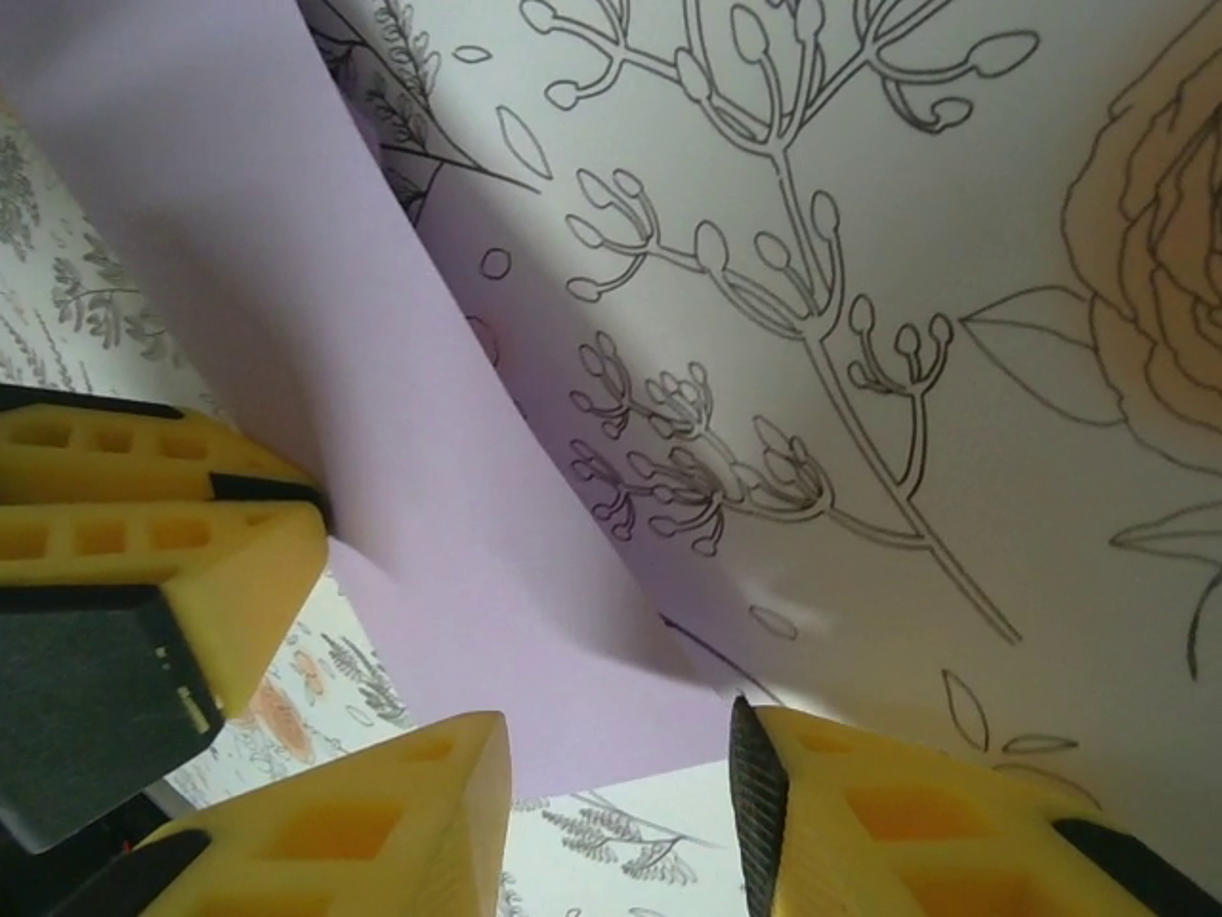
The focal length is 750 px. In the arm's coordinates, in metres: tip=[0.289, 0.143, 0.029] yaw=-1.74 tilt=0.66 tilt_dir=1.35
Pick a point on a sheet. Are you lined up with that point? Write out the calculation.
Sheet: pixel (361, 363)
Where the gripper would land, going straight down: (707, 661)
Gap right in the image ~ -0.072 m
Gap up in the image ~ 0.033 m
Image right, in the arm's axes = (cos(yaw), sin(yaw)) = (cos(-1.74), sin(-1.74)) = (-0.168, -0.986)
Image up, in the arm's axes = (-sin(yaw), cos(yaw)) = (0.986, -0.168)
Move = gap right * image right + gap up * image up = -0.072 * (-0.168, -0.986) + 0.033 * (0.986, -0.168) = (0.045, 0.065) m
Goal = tip + move = (0.289, 0.143) + (0.045, 0.065) = (0.334, 0.208) m
Distance to move = sqrt(0.045**2 + 0.065**2) = 0.079 m
Lined up (within 0.02 m)? 0.079 >= 0.02, so no
